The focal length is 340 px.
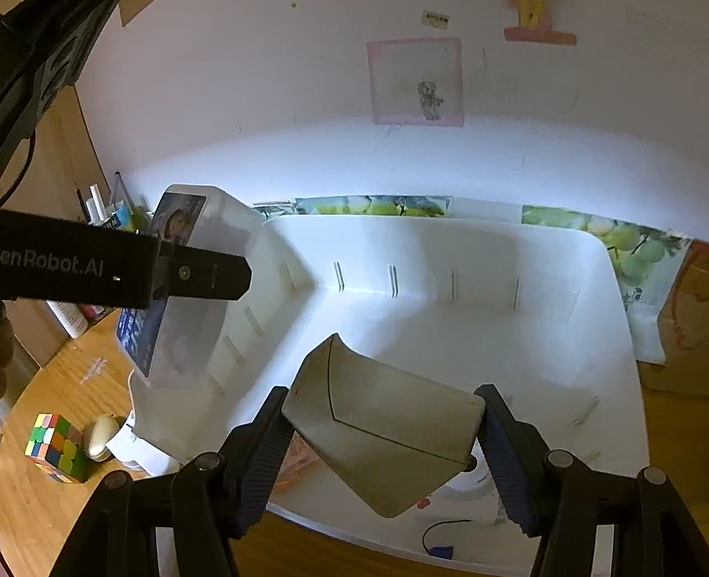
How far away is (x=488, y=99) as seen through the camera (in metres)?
0.205

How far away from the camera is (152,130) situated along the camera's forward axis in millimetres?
358

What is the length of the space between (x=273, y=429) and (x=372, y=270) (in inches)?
9.97

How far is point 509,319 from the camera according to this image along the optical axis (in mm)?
286

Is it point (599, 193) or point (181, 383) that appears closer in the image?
point (181, 383)

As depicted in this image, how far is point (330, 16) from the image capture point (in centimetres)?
20.6

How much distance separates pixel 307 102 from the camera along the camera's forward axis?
26.5cm

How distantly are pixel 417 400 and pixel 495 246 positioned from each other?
0.679 feet

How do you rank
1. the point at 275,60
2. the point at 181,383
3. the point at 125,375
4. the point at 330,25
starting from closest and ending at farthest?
the point at 181,383 → the point at 330,25 → the point at 275,60 → the point at 125,375

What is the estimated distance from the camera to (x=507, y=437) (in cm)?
7.7

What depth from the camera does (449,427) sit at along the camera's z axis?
0.091 meters

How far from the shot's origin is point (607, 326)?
179 mm

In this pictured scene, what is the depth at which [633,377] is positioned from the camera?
12.7 cm

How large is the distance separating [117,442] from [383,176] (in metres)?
0.342

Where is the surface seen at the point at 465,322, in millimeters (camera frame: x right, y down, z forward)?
(99, 31, 295)

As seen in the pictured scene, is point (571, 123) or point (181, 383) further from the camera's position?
point (571, 123)

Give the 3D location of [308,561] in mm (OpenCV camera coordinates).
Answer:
(-34, 171, 166)

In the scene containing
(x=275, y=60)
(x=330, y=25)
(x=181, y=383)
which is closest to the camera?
(x=181, y=383)

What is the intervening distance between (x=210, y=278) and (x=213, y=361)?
18.3 cm

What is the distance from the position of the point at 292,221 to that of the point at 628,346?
301 mm

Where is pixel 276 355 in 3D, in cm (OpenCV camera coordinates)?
(-7.3, 6.1, 31.0)

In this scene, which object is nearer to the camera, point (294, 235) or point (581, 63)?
point (581, 63)

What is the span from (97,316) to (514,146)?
0.605m
